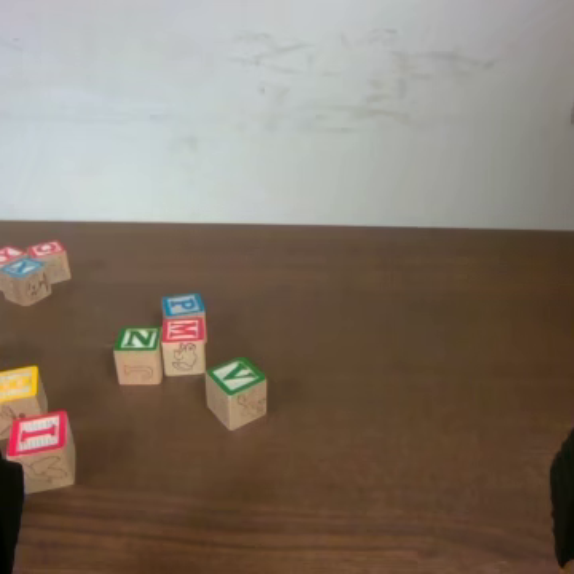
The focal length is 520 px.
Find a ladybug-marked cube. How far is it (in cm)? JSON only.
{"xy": [235, 381], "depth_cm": 33.0}
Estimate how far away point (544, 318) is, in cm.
45.5
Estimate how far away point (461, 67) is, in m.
0.533
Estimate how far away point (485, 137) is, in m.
0.569
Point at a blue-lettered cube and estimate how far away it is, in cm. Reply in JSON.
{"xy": [26, 286], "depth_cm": 45.7}
